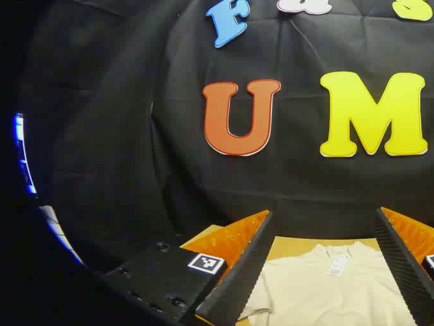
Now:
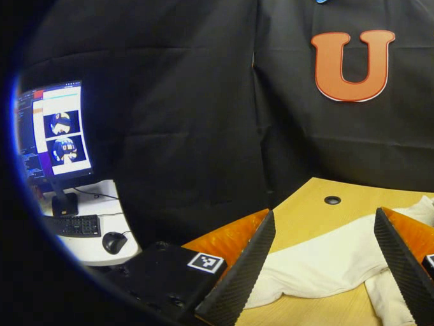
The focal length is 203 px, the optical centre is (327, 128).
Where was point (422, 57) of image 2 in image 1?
[307, 108]
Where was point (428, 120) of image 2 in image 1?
[316, 172]
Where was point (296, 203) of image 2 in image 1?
hidden
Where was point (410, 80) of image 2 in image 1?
[296, 132]
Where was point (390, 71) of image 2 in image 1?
[274, 124]
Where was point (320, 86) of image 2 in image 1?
[208, 139]
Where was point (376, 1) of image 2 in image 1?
[269, 45]
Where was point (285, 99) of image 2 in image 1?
[177, 149]
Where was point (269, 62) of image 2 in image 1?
[165, 111]
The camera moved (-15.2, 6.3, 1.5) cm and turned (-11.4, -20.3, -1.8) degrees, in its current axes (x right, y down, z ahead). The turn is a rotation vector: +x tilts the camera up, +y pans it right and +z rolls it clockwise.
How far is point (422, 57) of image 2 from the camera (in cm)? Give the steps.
In image 1: (307, 108)
Lens distortion: too large to triangulate
Estimated depth ≈ 57.7 cm
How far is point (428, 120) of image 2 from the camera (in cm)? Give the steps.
In image 1: (316, 172)
Lens distortion: too large to triangulate
Estimated depth ≈ 59.4 cm
